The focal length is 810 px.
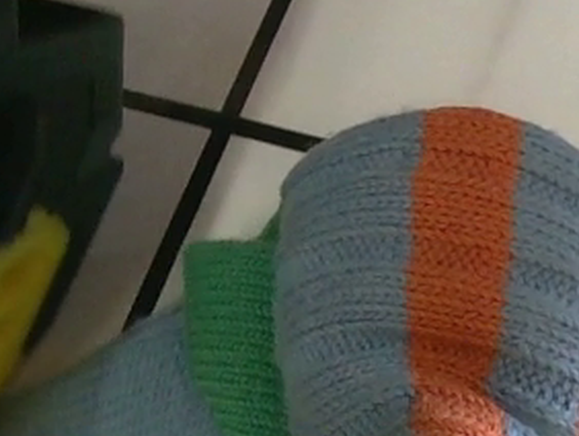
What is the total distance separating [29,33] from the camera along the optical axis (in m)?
0.095

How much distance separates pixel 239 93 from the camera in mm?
160

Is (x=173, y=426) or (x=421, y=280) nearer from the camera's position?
(x=421, y=280)

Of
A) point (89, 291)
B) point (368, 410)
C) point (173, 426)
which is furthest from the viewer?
point (89, 291)

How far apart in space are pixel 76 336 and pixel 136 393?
0.075 feet

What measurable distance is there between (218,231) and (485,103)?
54 millimetres

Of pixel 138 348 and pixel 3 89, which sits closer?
pixel 3 89

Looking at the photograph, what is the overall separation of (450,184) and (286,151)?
0.061m

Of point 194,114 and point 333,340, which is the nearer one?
point 333,340

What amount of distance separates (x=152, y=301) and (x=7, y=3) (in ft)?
0.224

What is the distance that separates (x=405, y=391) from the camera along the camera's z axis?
8.6 cm

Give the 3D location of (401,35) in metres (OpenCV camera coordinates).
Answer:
(0.022, -0.035, 0.157)

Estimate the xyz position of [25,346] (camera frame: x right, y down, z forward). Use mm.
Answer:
(-40, 20, 134)

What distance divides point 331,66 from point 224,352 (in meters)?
0.063

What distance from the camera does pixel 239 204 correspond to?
15.0 cm

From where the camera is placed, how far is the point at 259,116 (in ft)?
0.513

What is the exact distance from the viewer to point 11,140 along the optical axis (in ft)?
0.324

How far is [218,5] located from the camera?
0.169 meters

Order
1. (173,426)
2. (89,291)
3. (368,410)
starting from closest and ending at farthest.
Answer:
(368,410), (173,426), (89,291)

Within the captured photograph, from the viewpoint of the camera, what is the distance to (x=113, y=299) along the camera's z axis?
148 millimetres

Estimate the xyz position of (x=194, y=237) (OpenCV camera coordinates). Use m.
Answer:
(-0.016, 0.004, 0.149)

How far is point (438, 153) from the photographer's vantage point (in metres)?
0.096

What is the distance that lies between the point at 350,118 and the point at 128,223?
0.044m
